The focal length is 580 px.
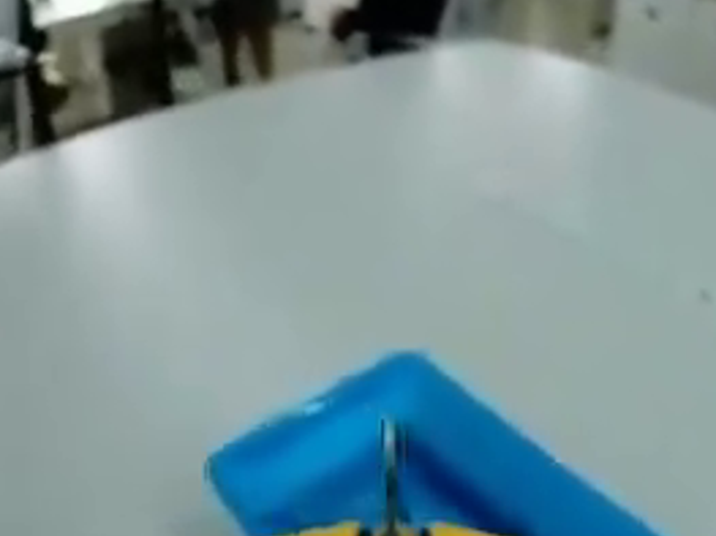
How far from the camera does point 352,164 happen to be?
23.81 inches

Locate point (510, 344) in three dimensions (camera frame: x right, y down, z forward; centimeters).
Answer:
(10.2, 5.2, 37.6)

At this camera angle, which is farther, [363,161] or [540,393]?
[363,161]

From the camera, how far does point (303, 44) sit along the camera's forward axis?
147.01 inches

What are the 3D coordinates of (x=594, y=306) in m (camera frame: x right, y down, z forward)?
(0.177, 0.030, 0.408)

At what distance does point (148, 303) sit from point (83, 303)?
56 mm

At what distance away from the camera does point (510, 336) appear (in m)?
0.384

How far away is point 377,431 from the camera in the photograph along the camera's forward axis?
301mm

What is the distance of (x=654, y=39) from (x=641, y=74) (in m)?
0.185

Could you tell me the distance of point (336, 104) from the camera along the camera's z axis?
76.0 cm

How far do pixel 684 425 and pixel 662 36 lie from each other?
7.947ft

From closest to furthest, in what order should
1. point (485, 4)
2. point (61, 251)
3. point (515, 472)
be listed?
point (515, 472)
point (61, 251)
point (485, 4)

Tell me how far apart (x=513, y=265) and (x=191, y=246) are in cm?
26.6

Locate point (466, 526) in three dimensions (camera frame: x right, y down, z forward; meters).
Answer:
(0.052, 0.129, 0.263)

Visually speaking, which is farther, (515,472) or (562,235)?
(562,235)

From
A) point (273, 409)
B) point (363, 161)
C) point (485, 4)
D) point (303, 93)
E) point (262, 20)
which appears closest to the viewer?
point (273, 409)

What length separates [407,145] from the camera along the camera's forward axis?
647mm

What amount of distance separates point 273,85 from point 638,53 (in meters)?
2.118

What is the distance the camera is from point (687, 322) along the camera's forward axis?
1.273 feet

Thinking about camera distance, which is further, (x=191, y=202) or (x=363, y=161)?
(x=363, y=161)

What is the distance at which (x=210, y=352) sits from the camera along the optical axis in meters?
0.372

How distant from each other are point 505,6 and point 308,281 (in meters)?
1.764

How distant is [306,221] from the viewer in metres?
0.506
